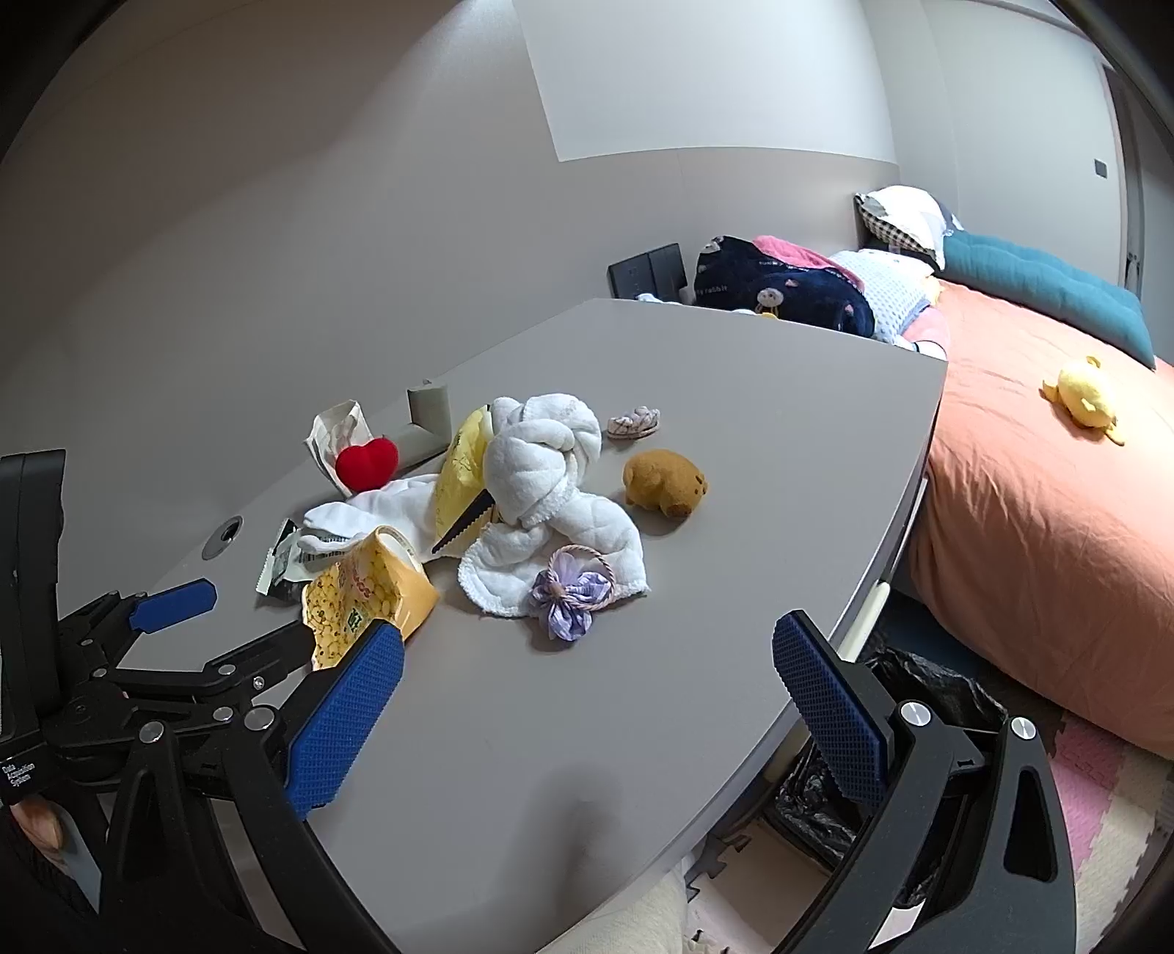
Operator: Going by the picture, should the yellow snack bag near 381,581 be shifted right or left to make it more off-centre?
Options: right | left
Robot: left
Operator: Was the camera aimed too far right to have the black bin bag near 808,809 centred?
Options: no | yes
Robot: no
